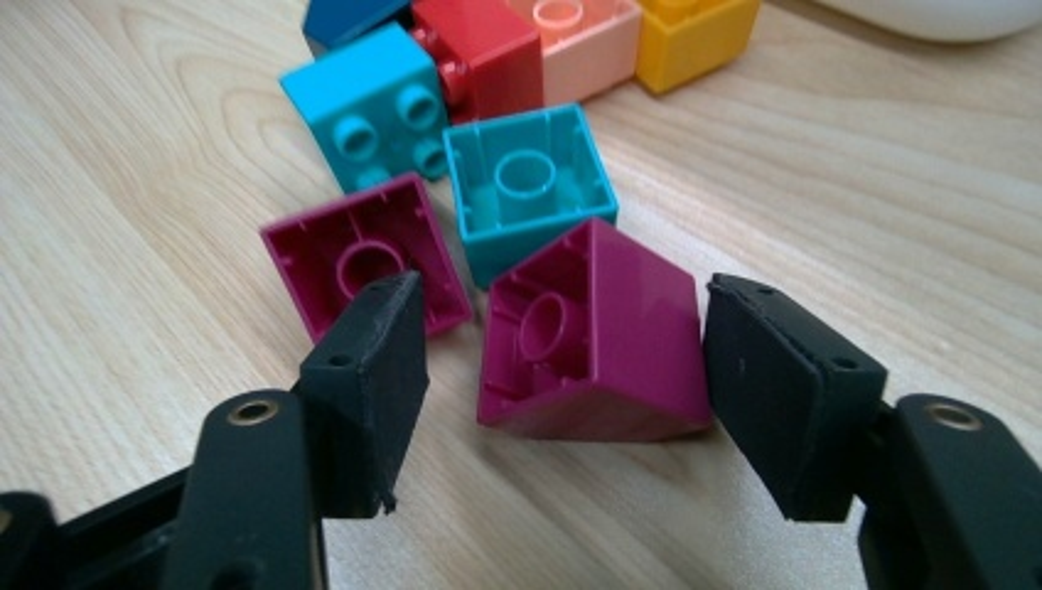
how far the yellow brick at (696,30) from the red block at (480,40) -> 57mm.
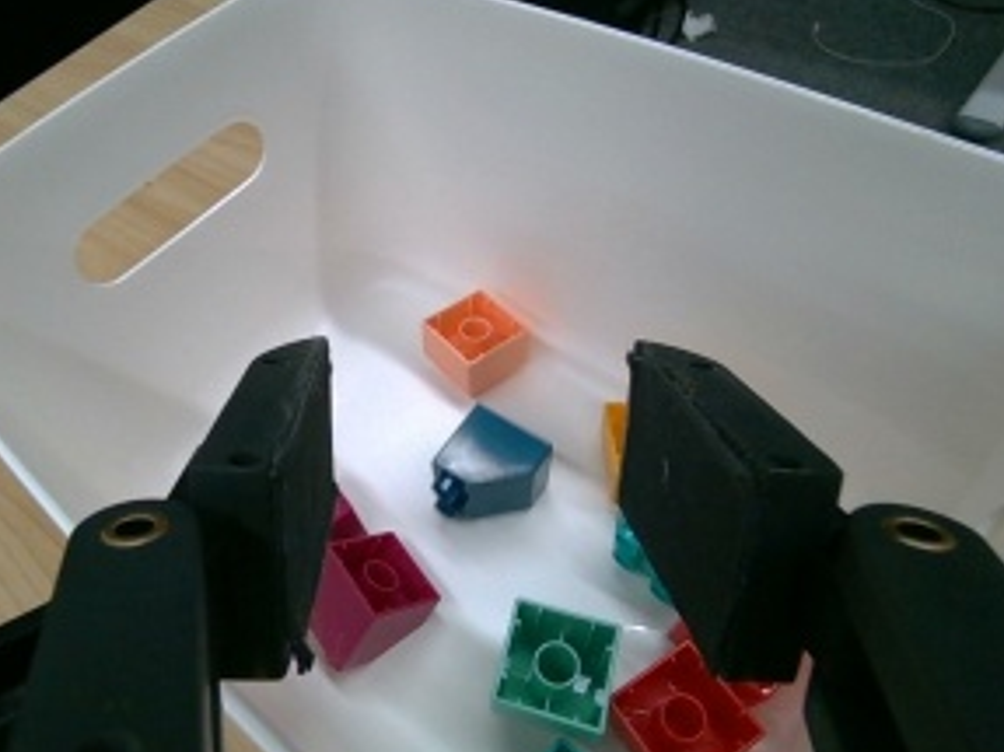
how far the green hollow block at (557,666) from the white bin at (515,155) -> 169mm.
